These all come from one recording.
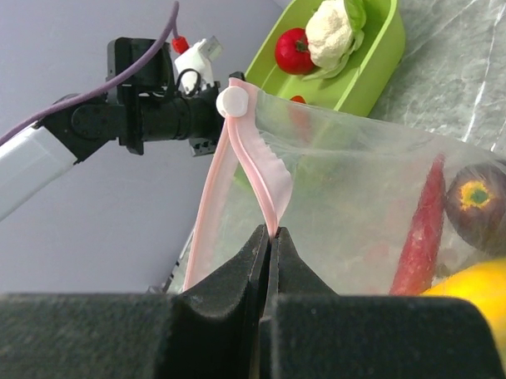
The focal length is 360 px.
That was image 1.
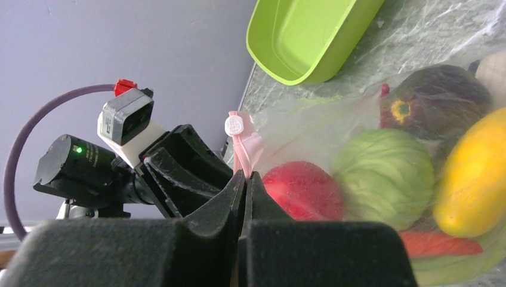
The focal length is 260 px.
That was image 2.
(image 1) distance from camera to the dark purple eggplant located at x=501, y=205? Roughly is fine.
0.26 m.

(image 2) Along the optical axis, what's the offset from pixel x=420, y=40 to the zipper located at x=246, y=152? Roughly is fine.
-0.22 m.

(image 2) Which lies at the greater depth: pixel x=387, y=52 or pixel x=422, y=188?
Pixel x=387, y=52.

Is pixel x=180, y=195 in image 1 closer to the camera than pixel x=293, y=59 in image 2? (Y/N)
N.

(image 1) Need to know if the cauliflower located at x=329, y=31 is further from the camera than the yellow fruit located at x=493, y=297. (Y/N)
Y.

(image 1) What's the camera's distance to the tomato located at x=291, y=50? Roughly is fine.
0.62 m.

